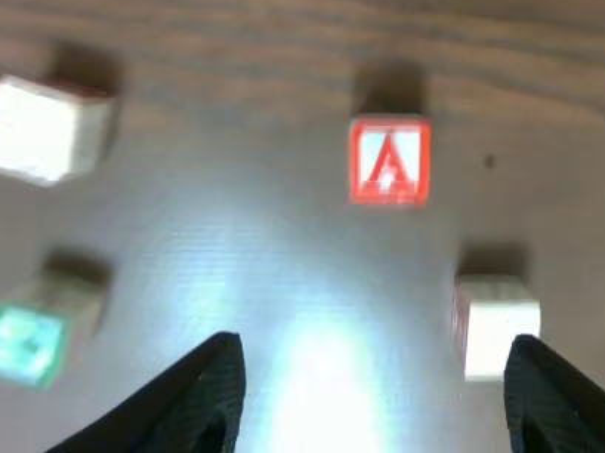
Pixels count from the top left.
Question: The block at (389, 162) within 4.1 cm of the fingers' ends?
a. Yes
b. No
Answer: b

